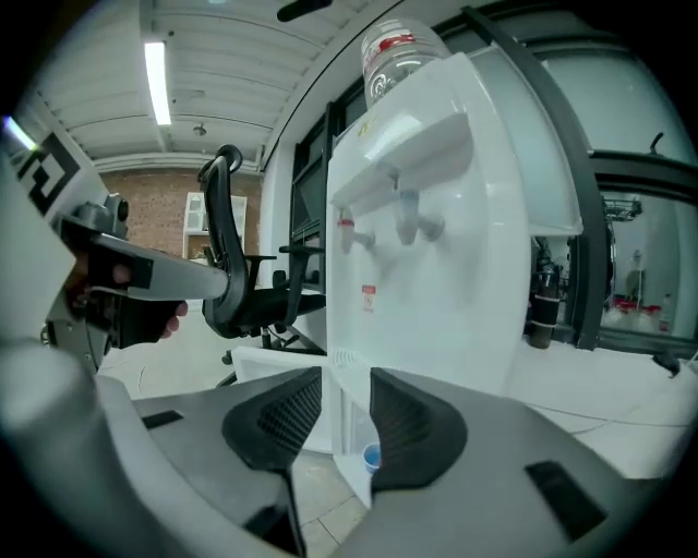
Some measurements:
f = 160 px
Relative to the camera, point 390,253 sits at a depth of 21 centimeters.
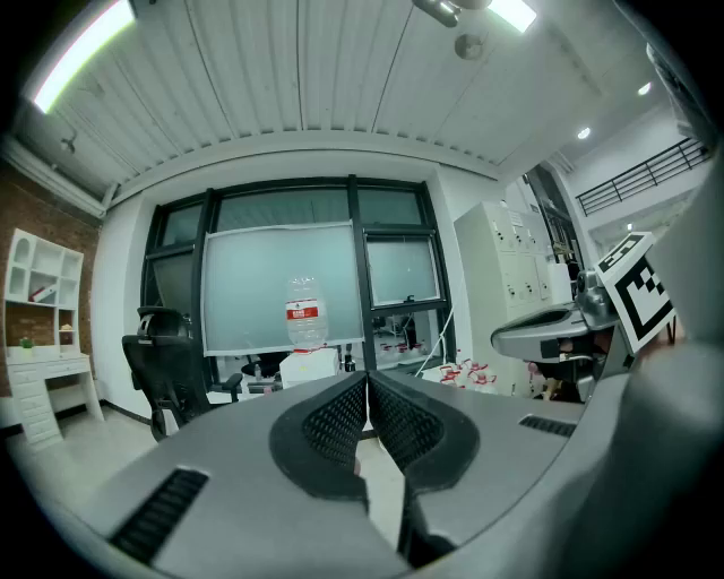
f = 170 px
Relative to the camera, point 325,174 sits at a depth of 165 centimeters.
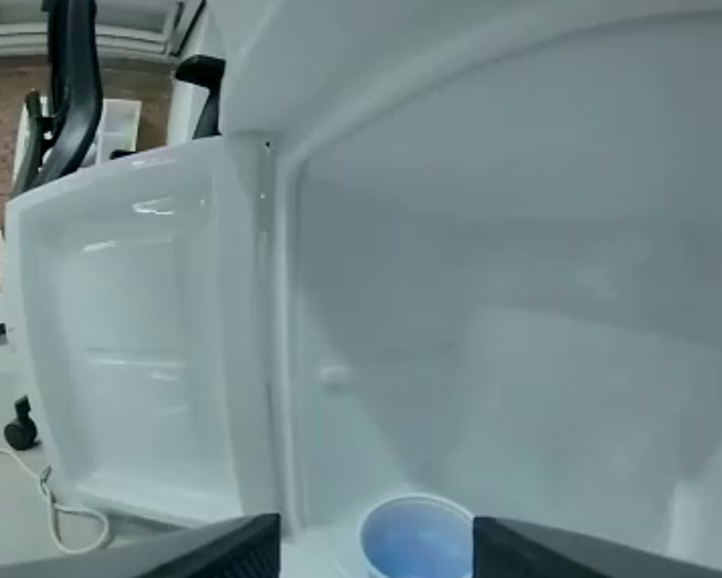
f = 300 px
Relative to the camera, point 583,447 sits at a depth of 18 centimeters.
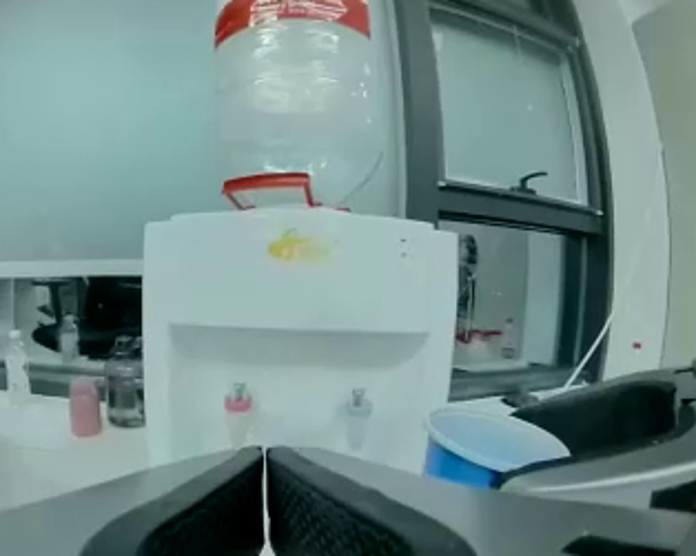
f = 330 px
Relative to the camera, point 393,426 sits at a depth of 34 centimeters.
